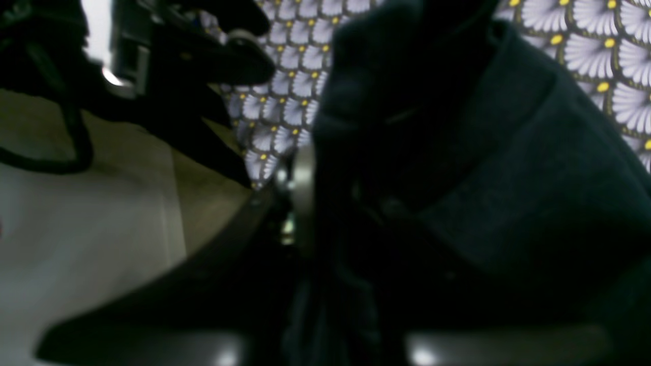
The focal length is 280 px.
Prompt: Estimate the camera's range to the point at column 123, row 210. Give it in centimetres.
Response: 130.3

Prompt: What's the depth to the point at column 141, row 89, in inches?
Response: 6.0

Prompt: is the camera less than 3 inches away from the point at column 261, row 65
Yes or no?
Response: No

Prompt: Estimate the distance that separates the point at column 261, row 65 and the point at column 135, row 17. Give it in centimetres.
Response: 6.7

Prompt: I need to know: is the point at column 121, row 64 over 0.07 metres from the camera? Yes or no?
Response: Yes

